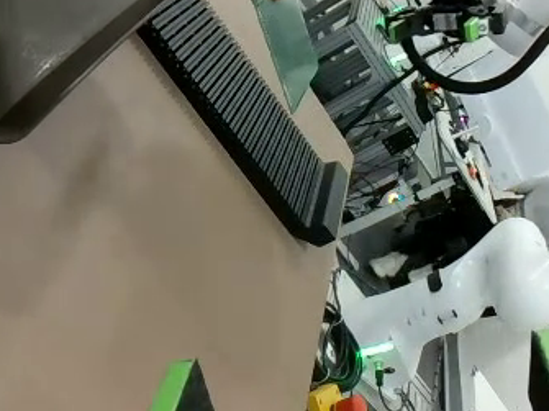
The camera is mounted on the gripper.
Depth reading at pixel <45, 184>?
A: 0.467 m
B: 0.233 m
A

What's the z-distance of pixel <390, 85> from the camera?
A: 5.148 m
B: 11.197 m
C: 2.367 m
C

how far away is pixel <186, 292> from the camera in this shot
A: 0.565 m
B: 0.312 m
A

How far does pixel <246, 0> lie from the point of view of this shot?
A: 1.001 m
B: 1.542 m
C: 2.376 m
A

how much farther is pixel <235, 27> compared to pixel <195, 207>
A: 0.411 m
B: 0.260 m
B

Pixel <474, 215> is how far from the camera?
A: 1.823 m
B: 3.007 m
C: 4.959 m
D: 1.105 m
B

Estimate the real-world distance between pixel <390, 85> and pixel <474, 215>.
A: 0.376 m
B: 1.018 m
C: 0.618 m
B

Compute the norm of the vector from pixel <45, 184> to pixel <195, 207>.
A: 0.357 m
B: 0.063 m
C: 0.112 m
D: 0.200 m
D

